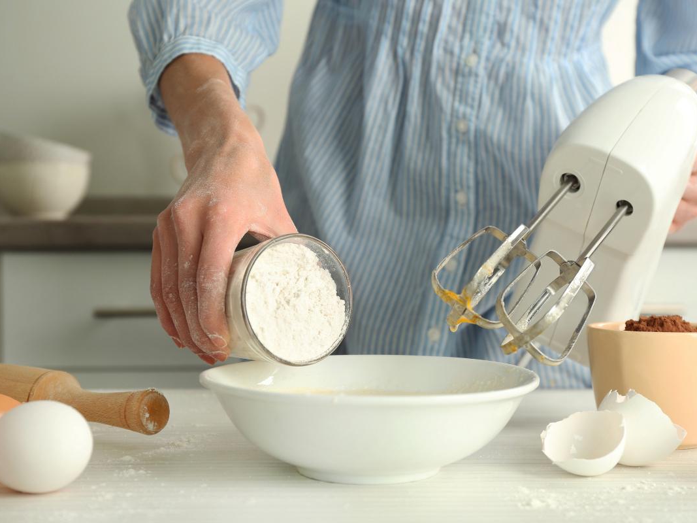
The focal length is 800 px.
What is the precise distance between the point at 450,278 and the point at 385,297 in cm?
8

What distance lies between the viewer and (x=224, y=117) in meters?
0.67

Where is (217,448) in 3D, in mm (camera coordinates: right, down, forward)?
(-94, 135, 576)

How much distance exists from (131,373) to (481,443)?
101 cm

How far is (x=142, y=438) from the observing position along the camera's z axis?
0.60m

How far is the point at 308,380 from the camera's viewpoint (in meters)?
0.62

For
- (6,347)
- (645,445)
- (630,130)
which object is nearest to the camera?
(645,445)

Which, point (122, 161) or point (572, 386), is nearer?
point (572, 386)

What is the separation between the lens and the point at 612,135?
0.62 m

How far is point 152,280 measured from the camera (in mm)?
593

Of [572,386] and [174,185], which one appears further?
[174,185]

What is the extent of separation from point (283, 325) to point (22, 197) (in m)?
1.13

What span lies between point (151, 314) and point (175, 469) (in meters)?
0.90

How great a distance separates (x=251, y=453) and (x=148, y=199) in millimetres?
1328

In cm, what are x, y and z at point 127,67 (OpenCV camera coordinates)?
(-50, -44, 180)

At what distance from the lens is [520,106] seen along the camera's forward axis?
931mm

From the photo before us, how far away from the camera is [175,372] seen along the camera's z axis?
140cm

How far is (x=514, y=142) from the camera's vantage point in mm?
936

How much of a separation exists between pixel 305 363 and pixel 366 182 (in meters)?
0.47

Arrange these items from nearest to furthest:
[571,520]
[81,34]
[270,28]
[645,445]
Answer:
[571,520], [645,445], [270,28], [81,34]

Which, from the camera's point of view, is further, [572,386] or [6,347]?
[6,347]

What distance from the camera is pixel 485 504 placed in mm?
458

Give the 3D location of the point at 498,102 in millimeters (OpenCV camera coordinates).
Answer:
(176, -186, 939)
